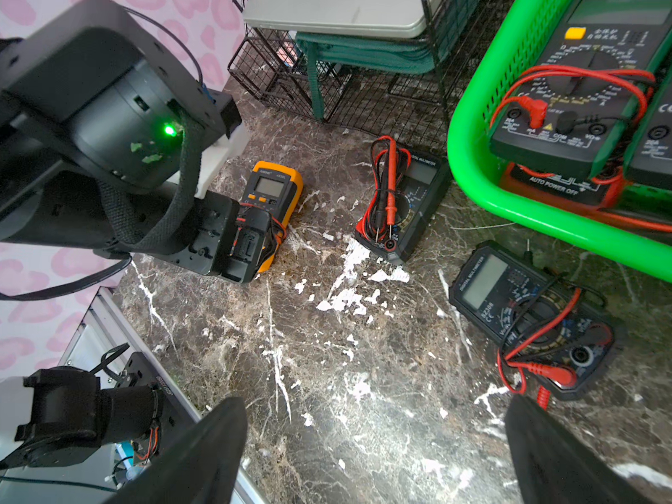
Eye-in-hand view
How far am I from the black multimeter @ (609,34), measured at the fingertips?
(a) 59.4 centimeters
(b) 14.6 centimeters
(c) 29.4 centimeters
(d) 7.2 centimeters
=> (c)
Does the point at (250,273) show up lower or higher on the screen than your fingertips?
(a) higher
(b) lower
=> (a)
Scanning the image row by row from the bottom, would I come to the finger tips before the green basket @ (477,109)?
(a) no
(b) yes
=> (b)
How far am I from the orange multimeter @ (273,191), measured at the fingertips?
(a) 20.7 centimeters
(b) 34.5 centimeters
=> (b)
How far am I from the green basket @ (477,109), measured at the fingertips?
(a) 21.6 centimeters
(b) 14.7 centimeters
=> (a)
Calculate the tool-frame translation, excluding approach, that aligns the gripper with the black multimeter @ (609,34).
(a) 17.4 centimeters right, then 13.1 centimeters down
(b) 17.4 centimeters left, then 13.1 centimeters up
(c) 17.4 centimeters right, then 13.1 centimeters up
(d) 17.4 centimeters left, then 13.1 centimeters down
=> (c)
